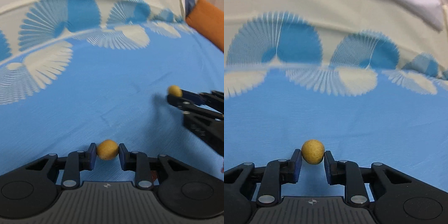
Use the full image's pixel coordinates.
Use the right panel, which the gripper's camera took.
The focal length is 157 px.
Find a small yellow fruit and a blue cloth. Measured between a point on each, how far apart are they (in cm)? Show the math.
Small yellow fruit: pixel (313, 151), depth ≈ 13.9 cm
Blue cloth: pixel (377, 127), depth ≈ 25.7 cm
Difference across the image ≈ 11.1 cm
Depth difference = 25.7 − 13.9 = 11.8 cm
Straight-line distance = √(difference across the image² + depth difference²) = √(11.1² + 11.8²) = 16.2 cm
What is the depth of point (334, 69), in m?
0.430
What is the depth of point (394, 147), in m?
0.222
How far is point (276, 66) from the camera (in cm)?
41.0
